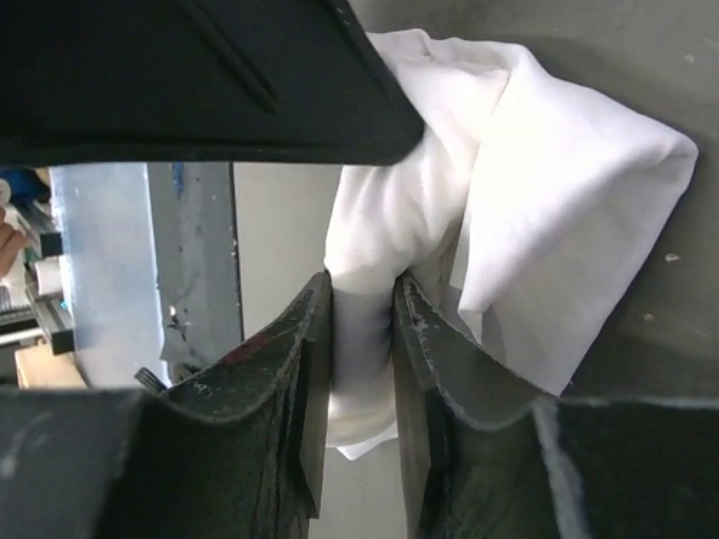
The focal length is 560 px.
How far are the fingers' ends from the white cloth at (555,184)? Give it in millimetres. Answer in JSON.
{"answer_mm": 63}
